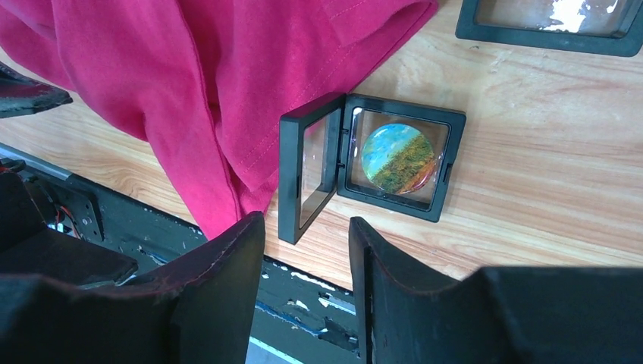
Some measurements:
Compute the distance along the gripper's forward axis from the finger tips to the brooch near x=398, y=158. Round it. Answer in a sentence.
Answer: The brooch near x=398, y=158 is 5 centimeters ahead.
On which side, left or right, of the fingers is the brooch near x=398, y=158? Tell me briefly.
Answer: Hmm, right.
